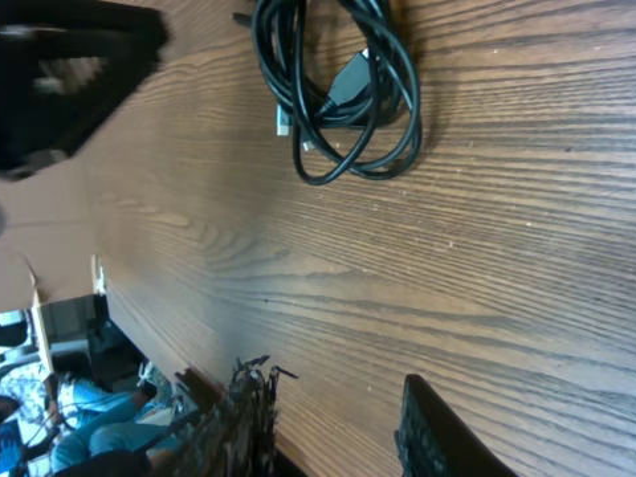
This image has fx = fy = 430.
<question>the depth at the spot at pixel (x=354, y=127) in metres? Format: JSON</question>
<answer>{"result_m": 0.251}</answer>
<question>Which is further into the scene, the spot at pixel (x=15, y=227) or the spot at pixel (x=260, y=126)? Format: JSON</question>
<answer>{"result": "spot at pixel (x=15, y=227)"}</answer>
<question>How far away from the viewer does the spot at pixel (x=362, y=171) sit in metres? Format: JSON</question>
<answer>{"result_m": 0.245}</answer>
<question>Can you measure the spot at pixel (x=354, y=127) to the spot at pixel (x=260, y=126) in metres? Format: JSON</question>
<answer>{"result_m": 0.110}</answer>
<question>What distance separates the spot at pixel (x=127, y=259) from the camera in metres? Format: JSON</question>
<answer>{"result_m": 0.695}</answer>
<question>Find the distance between the spot at pixel (x=191, y=257) and the camera. Answer in metres. Format: JSON</question>
<answer>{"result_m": 0.492}</answer>
<question>Depth to the spot at pixel (x=387, y=300), please. Answer in metres. Format: JSON</question>
<answer>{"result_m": 0.261}</answer>
